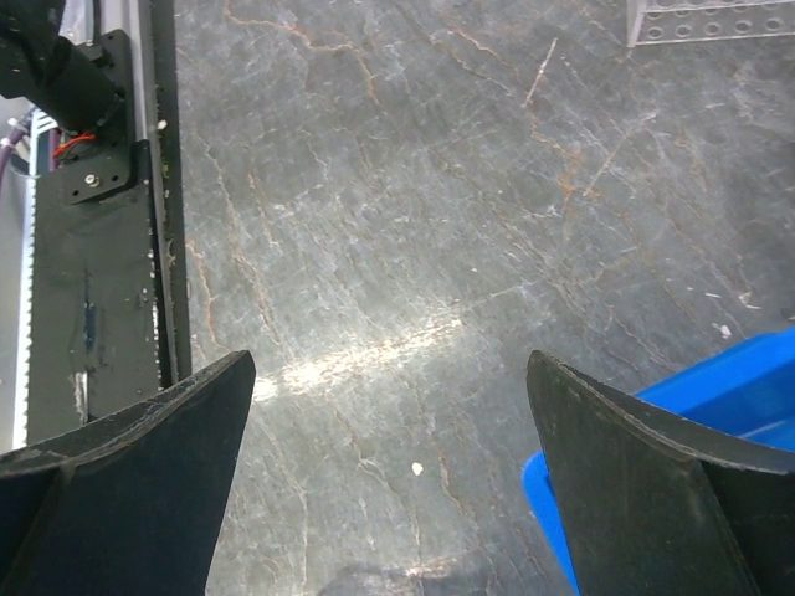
jaw tips to the blue divided bin at pixel (738, 391) forward along the gripper's axis: 22 millimeters
the blue divided bin at pixel (738, 391) left/right of gripper: Right
